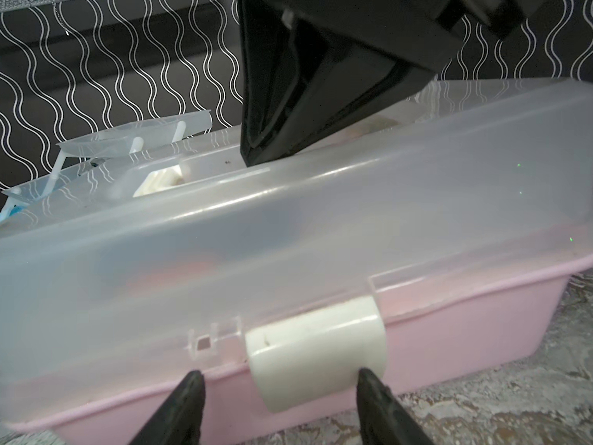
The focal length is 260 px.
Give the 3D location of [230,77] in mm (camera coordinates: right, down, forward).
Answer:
(-126, -260, 480)

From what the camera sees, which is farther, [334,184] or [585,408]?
[585,408]

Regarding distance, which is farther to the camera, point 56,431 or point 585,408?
point 585,408

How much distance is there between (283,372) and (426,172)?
7.9 centimetres

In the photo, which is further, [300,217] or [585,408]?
[585,408]

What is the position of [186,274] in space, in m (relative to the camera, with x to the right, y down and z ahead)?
(-0.037, 0.016, 0.086)

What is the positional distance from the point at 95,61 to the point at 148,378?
511mm

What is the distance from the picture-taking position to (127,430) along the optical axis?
0.355 feet

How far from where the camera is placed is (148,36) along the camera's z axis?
41.4cm

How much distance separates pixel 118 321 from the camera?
89 millimetres

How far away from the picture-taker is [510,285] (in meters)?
0.107

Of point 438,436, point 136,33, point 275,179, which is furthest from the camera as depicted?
point 136,33

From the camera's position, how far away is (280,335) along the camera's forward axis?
0.092m

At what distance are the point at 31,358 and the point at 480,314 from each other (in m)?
0.174

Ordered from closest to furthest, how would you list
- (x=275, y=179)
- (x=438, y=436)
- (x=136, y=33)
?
(x=275, y=179), (x=438, y=436), (x=136, y=33)

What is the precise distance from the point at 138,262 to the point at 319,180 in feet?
0.206

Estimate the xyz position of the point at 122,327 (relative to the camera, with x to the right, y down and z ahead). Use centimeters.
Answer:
(-6.1, 3.4, 9.0)

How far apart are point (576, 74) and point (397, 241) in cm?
50.3

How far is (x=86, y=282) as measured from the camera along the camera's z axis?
8.0cm

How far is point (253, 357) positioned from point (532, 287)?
0.115m

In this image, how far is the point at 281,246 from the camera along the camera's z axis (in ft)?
0.292

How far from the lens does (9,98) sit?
0.381 m

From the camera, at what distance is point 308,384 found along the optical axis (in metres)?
0.096
